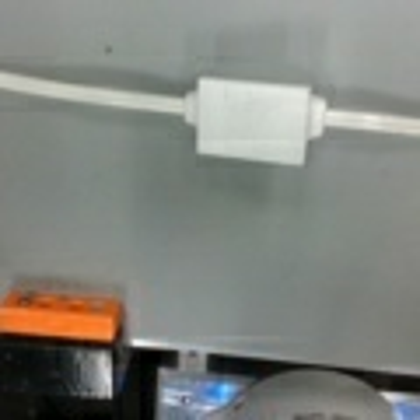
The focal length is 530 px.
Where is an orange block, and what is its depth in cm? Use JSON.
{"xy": [33, 313], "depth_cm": 26.2}
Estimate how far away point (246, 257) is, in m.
0.257
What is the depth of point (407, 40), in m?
0.215
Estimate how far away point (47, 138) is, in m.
0.242
